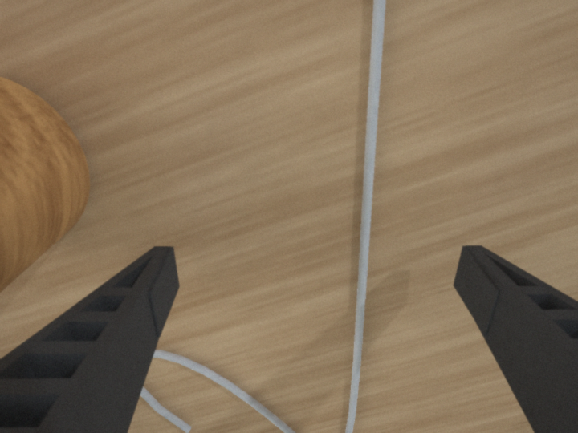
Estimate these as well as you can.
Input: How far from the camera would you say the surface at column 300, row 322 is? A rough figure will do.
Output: Around 0.15 metres.
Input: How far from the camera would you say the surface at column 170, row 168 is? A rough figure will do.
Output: Around 0.12 metres.
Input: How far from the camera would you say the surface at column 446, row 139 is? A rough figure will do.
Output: Around 0.12 metres.
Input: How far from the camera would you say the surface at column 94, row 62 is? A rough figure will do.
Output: Around 0.11 metres.
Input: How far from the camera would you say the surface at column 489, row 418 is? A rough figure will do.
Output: Around 0.17 metres.
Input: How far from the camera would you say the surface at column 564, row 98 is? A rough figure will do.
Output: Around 0.12 metres.
